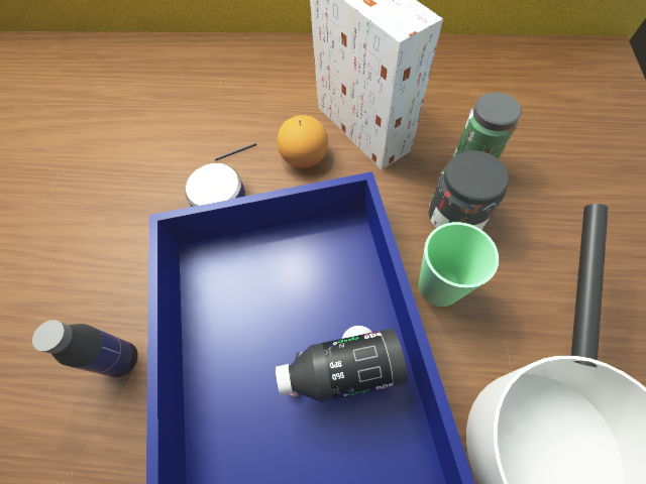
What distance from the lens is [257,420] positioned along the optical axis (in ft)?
1.45

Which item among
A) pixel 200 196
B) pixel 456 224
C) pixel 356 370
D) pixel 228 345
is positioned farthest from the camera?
pixel 200 196

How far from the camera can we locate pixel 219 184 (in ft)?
1.84

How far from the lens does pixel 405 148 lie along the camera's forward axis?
59.5 centimetres

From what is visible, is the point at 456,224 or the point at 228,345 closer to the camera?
the point at 456,224

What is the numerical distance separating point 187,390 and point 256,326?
0.366ft

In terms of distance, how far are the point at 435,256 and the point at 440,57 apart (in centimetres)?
43.6

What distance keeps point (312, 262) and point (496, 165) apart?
10.57 inches

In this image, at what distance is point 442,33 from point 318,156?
1.336 ft

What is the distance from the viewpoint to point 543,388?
442 millimetres

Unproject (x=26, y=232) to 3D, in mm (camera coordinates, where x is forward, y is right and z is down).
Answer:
(579, -454, -15)

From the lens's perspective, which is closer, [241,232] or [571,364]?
[571,364]

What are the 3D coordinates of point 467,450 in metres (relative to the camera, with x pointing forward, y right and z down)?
(0.419, 0.161, 0.231)

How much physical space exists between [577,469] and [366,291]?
296 mm

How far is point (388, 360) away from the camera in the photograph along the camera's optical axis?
1.239 ft

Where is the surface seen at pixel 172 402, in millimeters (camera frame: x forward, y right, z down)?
(422, -169, 180)

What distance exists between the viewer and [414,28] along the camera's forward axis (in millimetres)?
411

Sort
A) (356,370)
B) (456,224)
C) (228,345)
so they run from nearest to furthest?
(356,370) → (456,224) → (228,345)

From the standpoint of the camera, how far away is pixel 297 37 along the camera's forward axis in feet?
2.49

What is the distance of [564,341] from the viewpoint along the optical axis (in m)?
0.47

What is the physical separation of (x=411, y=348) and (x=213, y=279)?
0.28 m

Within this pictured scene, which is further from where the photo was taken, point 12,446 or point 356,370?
point 12,446

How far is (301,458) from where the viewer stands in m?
0.42
